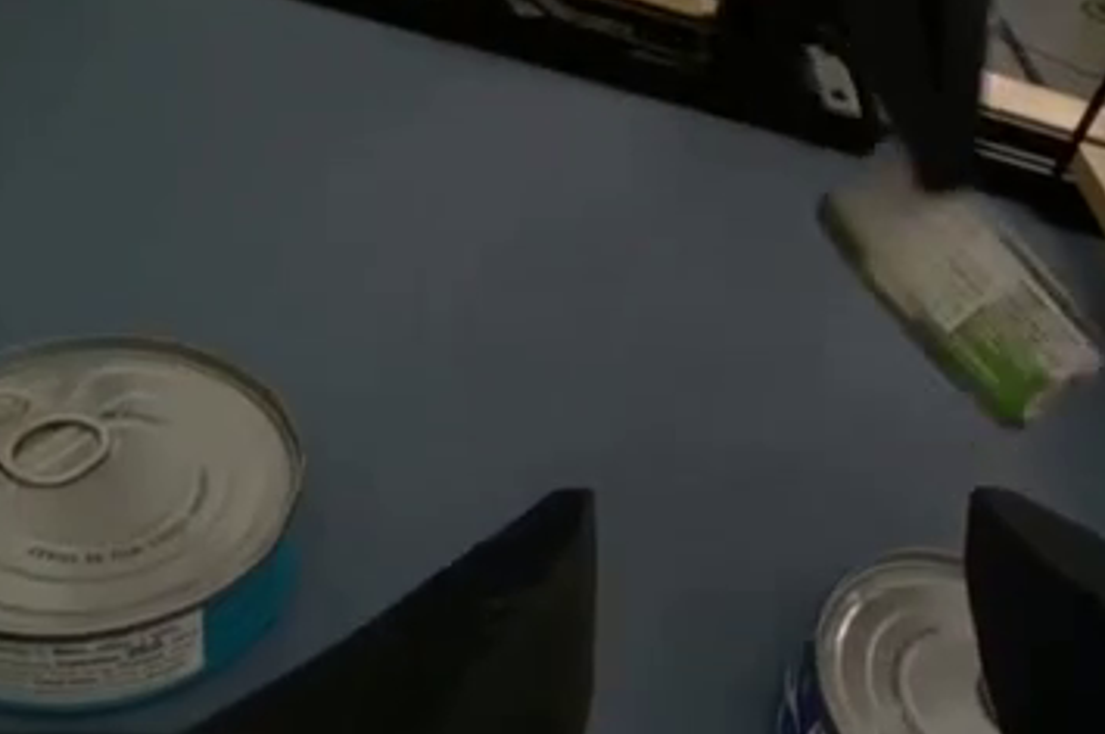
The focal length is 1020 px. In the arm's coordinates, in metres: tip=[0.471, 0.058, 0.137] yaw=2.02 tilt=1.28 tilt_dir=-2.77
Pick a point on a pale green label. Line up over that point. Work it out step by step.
Pale green label: at (969, 306)
Spot straight below the gripper: below the image
Offset right in the image ≈ 0.068 m
Offset up in the image ≈ 0.118 m
Image right, in the arm's axes = (cos(yaw), sin(yaw)) = (cos(2.02), sin(2.02)) = (-0.434, 0.901)
Image up, in the arm's axes = (-sin(yaw), cos(yaw)) = (-0.901, -0.434)
Move = offset right × image right + offset up × image up = 0.068 × (-0.434, 0.901) + 0.118 × (-0.901, -0.434) = (-0.136, 0.010) m
New position = tip + move = (0.471, 0.058) + (-0.136, 0.010) = (0.335, 0.068) m
Length of the move = √((-0.136)² + 0.010²) = 0.136 m
Lined up already (within 0.02 m)? 0.136 ≥ 0.02, so no
